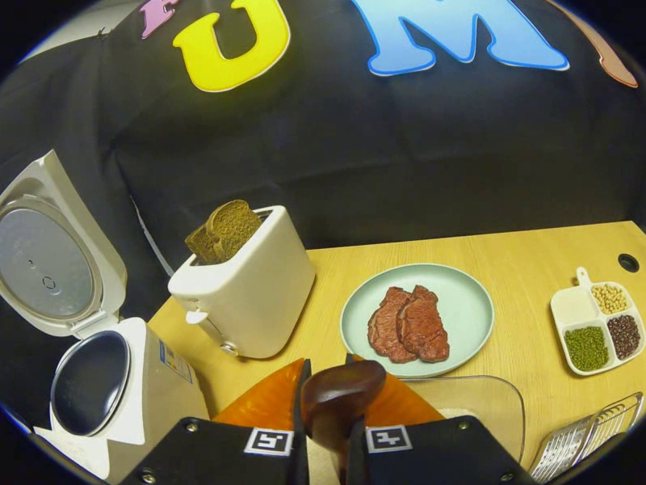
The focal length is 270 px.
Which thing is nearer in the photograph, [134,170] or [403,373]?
[403,373]

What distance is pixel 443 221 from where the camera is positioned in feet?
1.37

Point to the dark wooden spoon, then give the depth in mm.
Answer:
[343, 384], 83 mm

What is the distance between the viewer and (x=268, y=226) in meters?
0.34

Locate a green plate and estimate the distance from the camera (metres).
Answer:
(469, 311), 0.288 metres

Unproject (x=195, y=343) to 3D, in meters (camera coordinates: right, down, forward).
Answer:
(-0.233, 0.207, 0.396)

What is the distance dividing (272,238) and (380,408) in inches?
11.07

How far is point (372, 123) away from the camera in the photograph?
36.1cm

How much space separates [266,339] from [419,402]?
0.27 m

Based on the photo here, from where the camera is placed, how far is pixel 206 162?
498mm

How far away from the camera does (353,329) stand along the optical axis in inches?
12.96

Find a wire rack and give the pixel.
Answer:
[589,434]

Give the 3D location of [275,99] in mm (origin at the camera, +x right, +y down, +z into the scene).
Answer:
(-83, -283, 382)

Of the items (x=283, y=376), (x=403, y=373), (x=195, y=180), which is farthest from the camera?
(x=195, y=180)

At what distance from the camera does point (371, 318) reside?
0.33 metres

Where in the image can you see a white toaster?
(247, 291)

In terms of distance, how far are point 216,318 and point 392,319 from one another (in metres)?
0.22

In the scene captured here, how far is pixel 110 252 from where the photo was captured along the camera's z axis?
0.23 m

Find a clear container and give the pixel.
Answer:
(481, 408)

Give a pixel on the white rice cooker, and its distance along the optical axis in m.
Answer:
(154, 388), 0.163 m

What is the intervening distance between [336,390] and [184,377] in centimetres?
24.8

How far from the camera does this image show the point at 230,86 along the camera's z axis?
1.252 ft

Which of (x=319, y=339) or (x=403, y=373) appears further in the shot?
(x=319, y=339)
